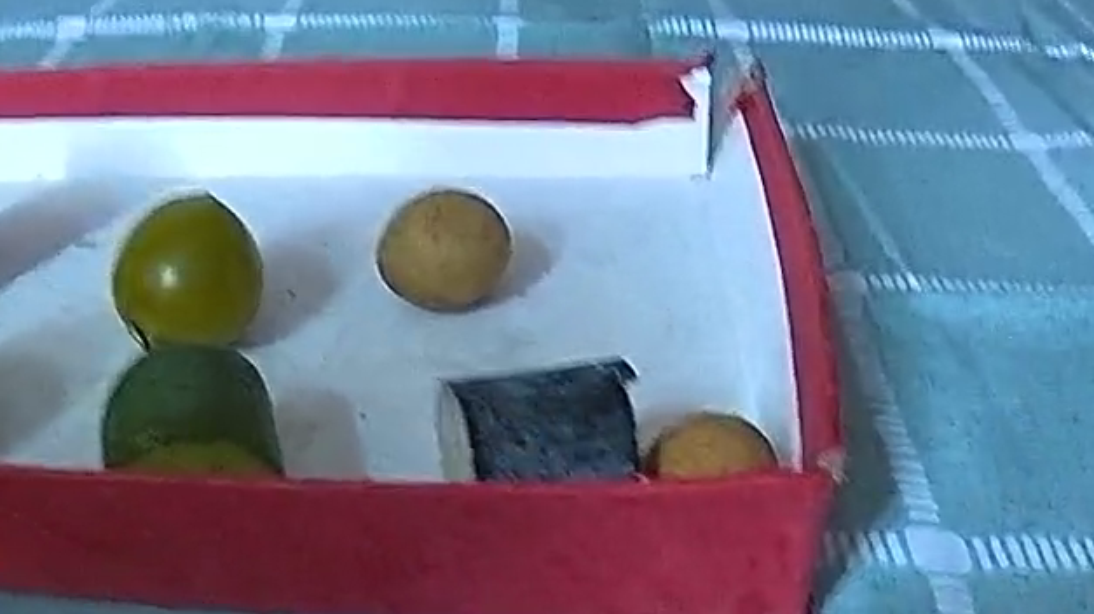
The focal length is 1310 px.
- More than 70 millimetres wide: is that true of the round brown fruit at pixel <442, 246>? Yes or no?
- no
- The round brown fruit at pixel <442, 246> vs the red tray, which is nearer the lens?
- the round brown fruit
